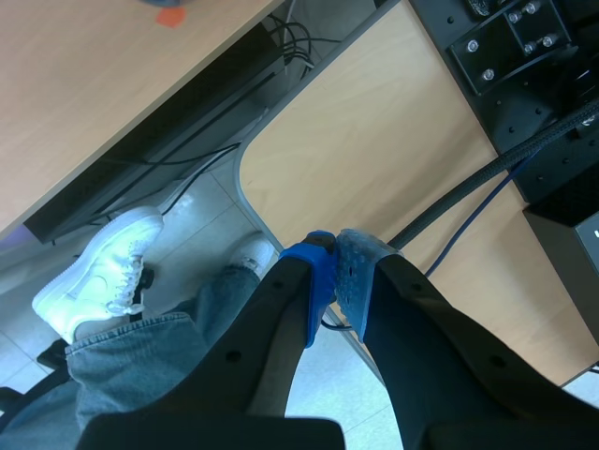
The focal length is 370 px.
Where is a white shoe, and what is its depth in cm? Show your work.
Pixel: (94, 290)
Edges: (59, 333), (163, 227)
Size in the image = sqrt((163 - 59)^2 + (333 - 227)^2) = 148 px
Physical size ≈ 26.7 cm
Depth = focal length * physical size / size in the image = 370 * 26.7 / 148 = 66.8 cm
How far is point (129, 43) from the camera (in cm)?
35.6
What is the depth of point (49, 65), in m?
0.360
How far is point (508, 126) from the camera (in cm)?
35.9
